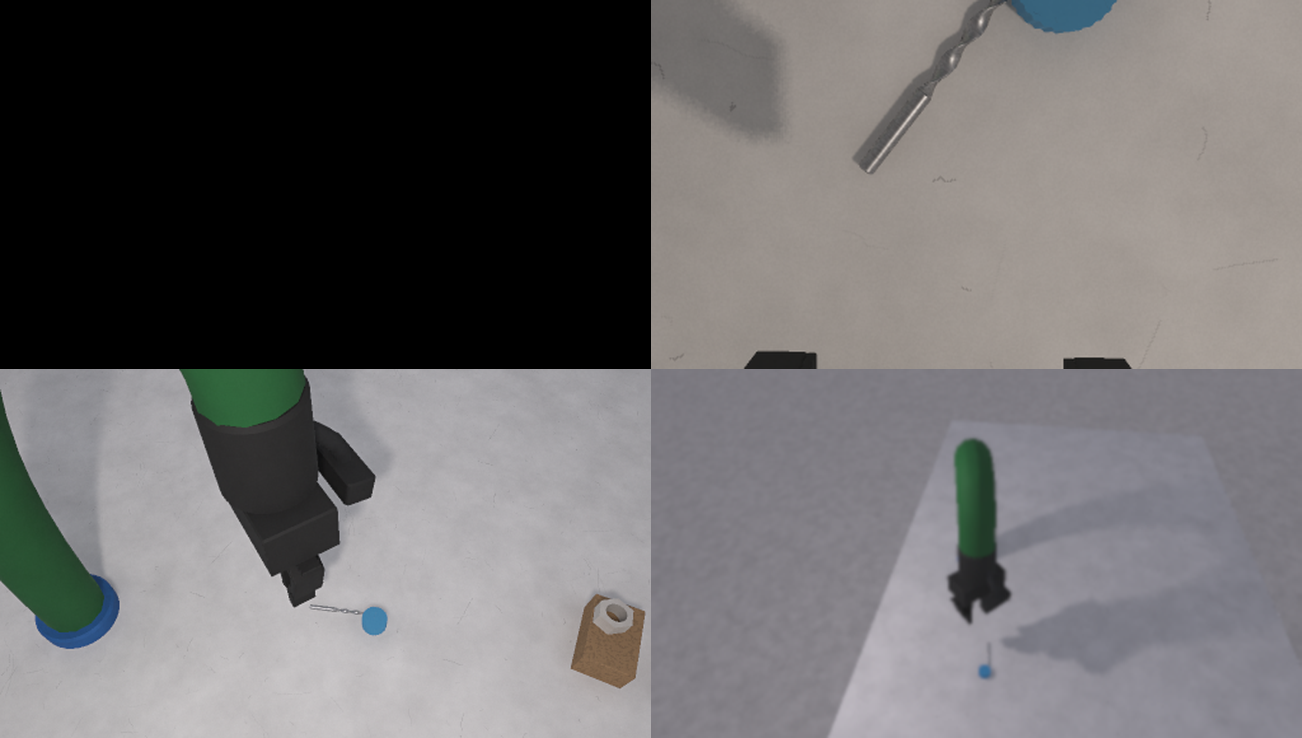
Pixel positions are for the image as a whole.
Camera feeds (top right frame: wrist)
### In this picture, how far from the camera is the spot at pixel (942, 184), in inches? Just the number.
8.7

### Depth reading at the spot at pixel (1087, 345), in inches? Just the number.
9.2

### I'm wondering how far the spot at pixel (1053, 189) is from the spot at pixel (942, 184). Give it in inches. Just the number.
1.3

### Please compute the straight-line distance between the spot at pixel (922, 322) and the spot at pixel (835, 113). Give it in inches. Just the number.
2.7

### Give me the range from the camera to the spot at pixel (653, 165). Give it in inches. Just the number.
8.4

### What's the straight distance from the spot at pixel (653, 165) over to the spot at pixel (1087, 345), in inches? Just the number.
5.6

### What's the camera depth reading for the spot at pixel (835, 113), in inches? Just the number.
8.4

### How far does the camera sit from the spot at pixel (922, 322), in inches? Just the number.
9.0

